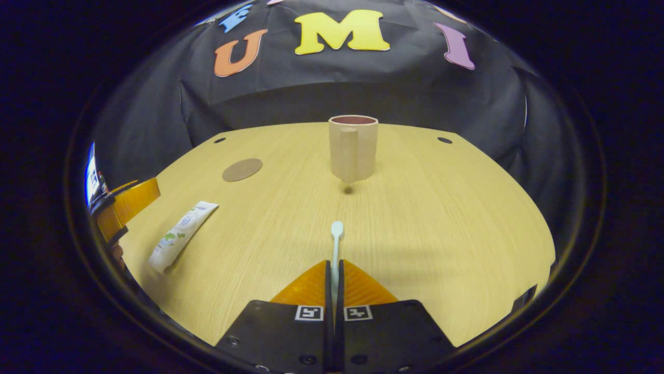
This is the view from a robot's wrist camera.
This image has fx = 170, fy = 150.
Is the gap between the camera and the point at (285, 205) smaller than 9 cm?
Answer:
no
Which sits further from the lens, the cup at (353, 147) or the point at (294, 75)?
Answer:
the point at (294, 75)
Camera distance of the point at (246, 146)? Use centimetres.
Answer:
Depth: 42.8 cm.
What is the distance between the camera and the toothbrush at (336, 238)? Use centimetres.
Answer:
It's 16.6 cm away.
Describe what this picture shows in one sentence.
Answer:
A gripper with orange fingers holds a pale toothbrush over a light wooden table with a mug, a white tube and a round flat disc on it, in front of a dark cloth with colourful letters.
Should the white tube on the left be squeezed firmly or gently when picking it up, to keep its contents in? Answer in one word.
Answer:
Gently
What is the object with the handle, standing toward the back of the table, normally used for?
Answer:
Holding drinks
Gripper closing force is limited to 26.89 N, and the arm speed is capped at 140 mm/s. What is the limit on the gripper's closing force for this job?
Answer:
26.89 N
